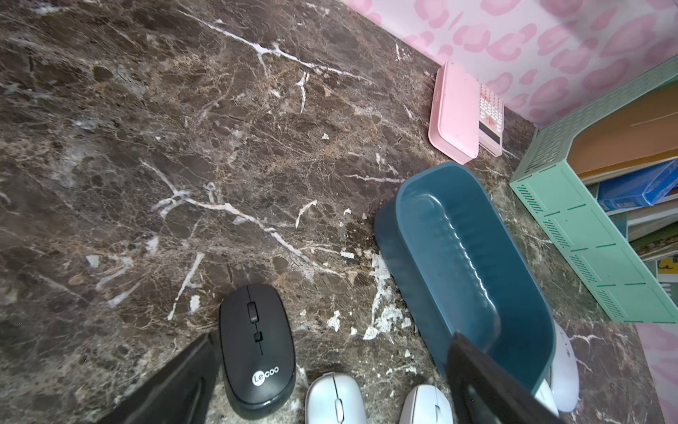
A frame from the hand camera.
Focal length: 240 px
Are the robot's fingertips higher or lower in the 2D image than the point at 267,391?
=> The robot's fingertips are higher in the 2D image.
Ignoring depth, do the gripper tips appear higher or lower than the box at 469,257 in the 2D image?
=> The gripper tips are lower in the 2D image.
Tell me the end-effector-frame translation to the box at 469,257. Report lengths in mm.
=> The TCP reaches the box at 469,257 after a tool-frame translation of 203 millimeters right, 125 millimeters down and 219 millimeters forward.
